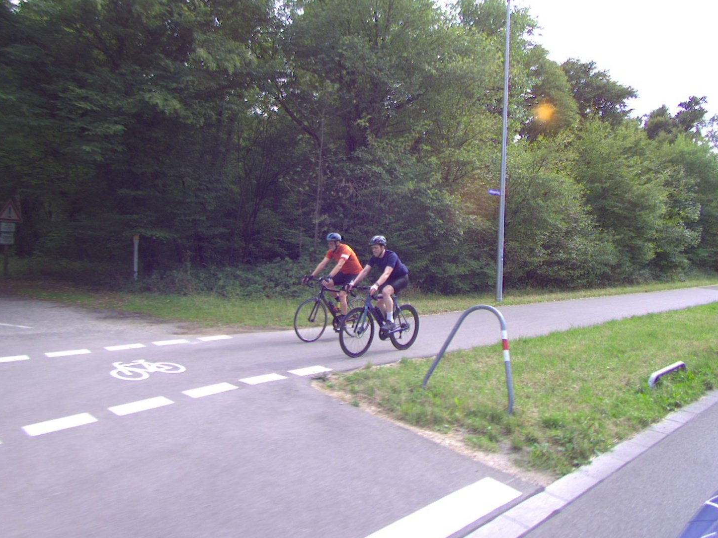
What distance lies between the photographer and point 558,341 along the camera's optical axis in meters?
8.67

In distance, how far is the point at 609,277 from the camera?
23552 mm

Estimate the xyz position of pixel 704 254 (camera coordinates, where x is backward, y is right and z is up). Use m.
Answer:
(-35.24, 23.38, 0.94)

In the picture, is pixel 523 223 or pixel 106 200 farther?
pixel 523 223

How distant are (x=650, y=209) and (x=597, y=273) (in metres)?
4.78

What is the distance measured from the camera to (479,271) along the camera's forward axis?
16542mm

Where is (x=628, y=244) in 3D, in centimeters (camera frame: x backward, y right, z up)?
(-2452, 1282, 115)

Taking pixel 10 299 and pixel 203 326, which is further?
pixel 10 299

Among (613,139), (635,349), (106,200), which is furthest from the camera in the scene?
(613,139)

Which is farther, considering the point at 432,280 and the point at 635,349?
the point at 432,280

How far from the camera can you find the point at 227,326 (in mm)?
8959

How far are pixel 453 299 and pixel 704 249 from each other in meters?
30.4

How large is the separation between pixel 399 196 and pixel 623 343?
7.52 m

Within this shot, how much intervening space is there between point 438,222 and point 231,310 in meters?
7.53

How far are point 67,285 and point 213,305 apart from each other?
7264mm

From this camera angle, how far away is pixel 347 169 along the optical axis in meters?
17.5

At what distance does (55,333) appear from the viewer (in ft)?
24.1

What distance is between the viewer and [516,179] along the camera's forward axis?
58.8ft

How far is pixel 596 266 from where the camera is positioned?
72.4ft

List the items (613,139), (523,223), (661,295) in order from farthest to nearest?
1. (613,139)
2. (661,295)
3. (523,223)

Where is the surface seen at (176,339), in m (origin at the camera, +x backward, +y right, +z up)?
(-7.27, -2.74, -1.02)

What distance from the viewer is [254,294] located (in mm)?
11978

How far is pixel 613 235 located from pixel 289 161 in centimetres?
1508
